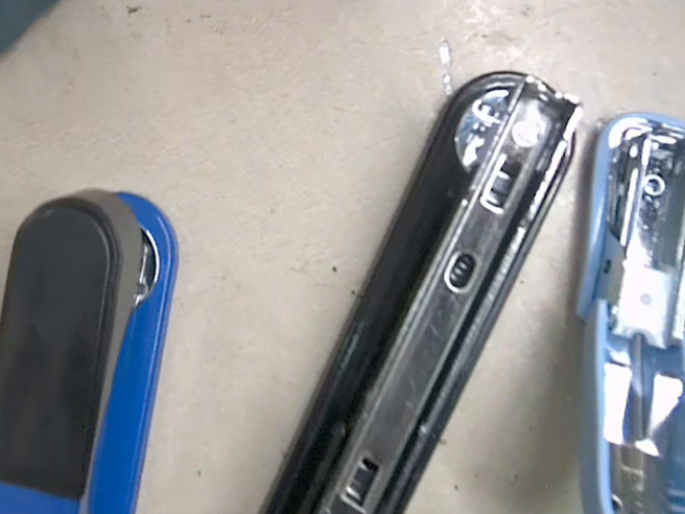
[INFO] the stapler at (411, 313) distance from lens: 8 in.
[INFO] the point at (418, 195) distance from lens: 8 in.
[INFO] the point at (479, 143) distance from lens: 8 in.
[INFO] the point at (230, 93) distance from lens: 9 in.
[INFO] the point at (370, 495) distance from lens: 8 in.
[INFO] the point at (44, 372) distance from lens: 6 in.
